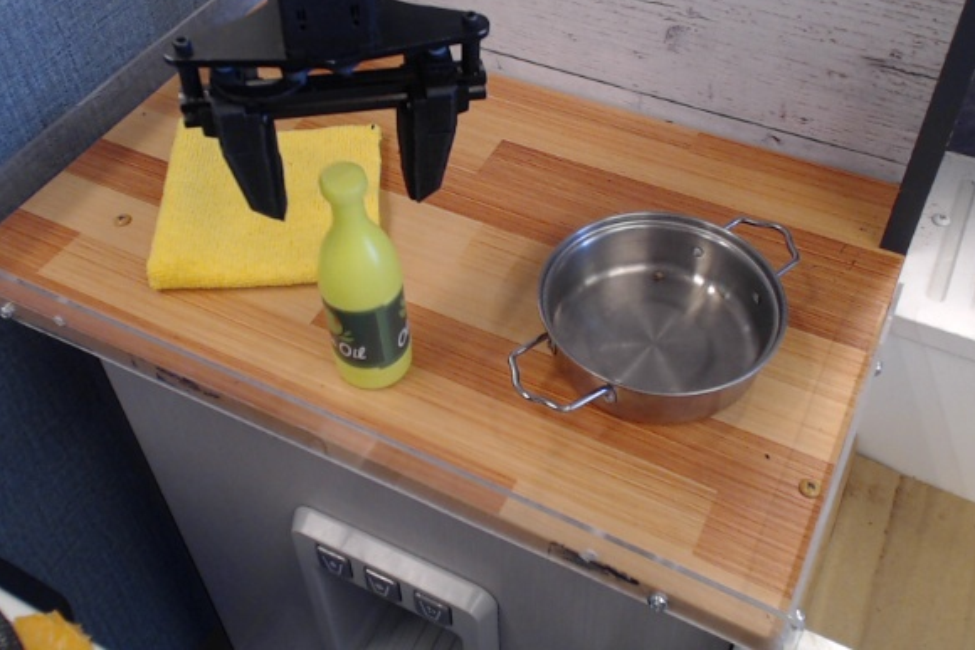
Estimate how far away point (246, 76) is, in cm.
33.8
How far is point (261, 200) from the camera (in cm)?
35.0
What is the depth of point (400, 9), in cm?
33.5
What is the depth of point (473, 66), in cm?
34.1
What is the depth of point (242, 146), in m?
0.331
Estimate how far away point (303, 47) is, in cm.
31.3
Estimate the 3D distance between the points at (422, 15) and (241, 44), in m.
0.059
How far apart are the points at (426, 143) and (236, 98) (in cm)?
6.4
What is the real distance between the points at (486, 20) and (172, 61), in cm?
9.9
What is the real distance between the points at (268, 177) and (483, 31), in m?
0.087
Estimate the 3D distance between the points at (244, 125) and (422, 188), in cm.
6.8
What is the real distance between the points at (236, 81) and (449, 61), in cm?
6.9
